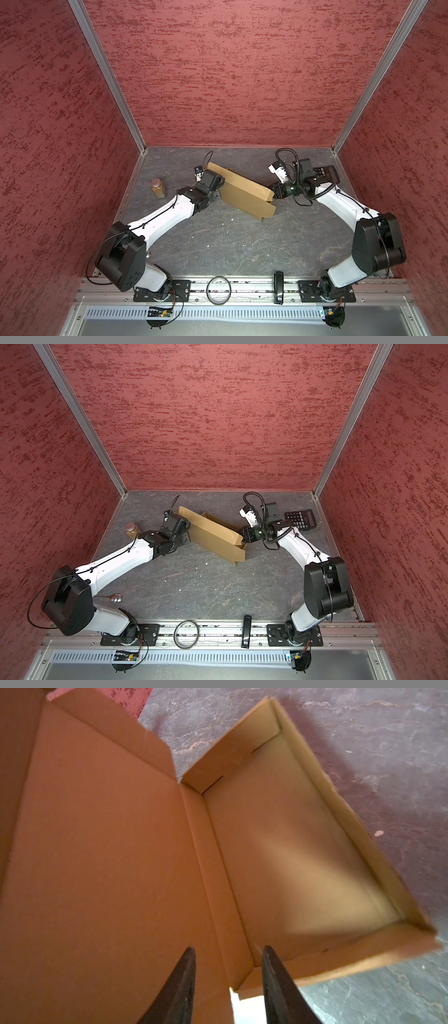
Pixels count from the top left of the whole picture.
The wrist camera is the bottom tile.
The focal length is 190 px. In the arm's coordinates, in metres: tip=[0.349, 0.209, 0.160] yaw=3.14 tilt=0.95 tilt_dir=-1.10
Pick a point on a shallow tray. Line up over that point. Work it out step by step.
Shallow tray: at (294, 850)
Spot straight below the gripper: (293, 938)
Gap right in the picture: about 0.014 m
Gap up in the picture: about 0.092 m
Picture right, in the arm's axes = (cos(yaw), sin(yaw)) = (cos(3.14), sin(3.14)) = (-1.000, 0.002)
Picture up, in the arm's axes = (-sin(yaw), cos(yaw)) = (-0.002, -1.000)
Move = gap right * picture right + gap up * picture up = 0.014 * (-1.000, 0.002) + 0.092 * (-0.002, -1.000) = (-0.014, -0.092) m
Goal = tip + move = (0.349, 0.209) + (-0.014, -0.092) = (0.335, 0.117) m
Distance to move = sqrt((-0.014)^2 + (-0.092)^2) = 0.093 m
Lined up to begin with (within 0.02 m)? 0.093 >= 0.02, so no
